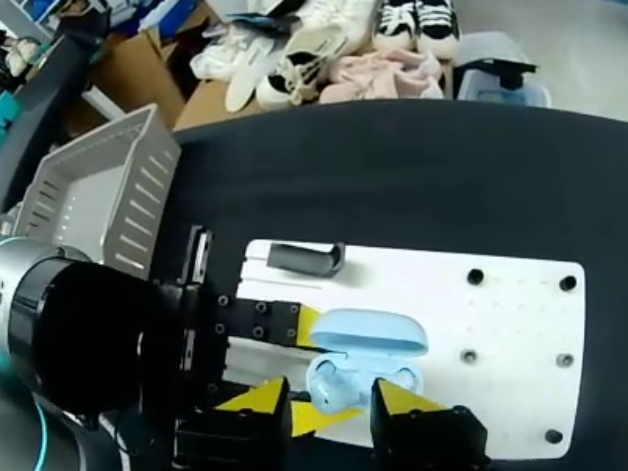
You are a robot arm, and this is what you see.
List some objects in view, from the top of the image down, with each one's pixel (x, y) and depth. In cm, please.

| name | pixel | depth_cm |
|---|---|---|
| white sneaker | [305, 61] | 59.9 |
| pink shoe | [416, 64] | 55.7 |
| cardboard box | [135, 72] | 108.0 |
| white plastic bin | [103, 194] | 42.0 |
| black plastic part | [289, 257] | 25.9 |
| black plastic part | [80, 332] | 10.6 |
| white mounting board | [506, 335] | 21.9 |

